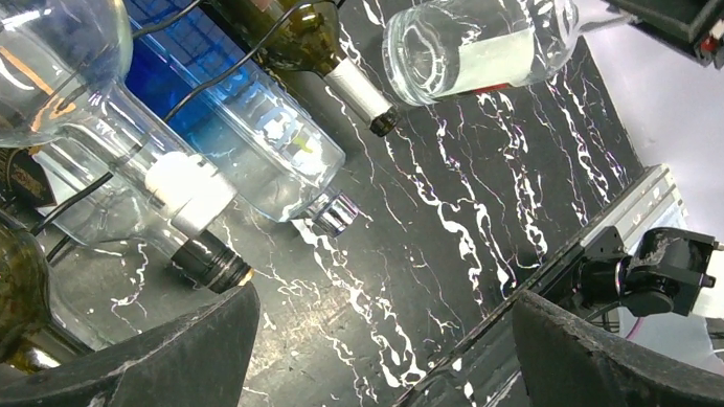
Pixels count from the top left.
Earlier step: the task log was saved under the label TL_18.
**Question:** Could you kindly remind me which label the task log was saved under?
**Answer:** TL_18

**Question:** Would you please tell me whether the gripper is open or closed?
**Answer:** The gripper is open.

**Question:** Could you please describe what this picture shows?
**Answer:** Several clear and dark glass bottles lie on a black surface with white marble-like veins, with dark gripper fingers at the bottom edge and some black mechanical equipment on the right.

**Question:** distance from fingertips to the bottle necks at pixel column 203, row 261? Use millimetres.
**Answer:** Around 183 mm.

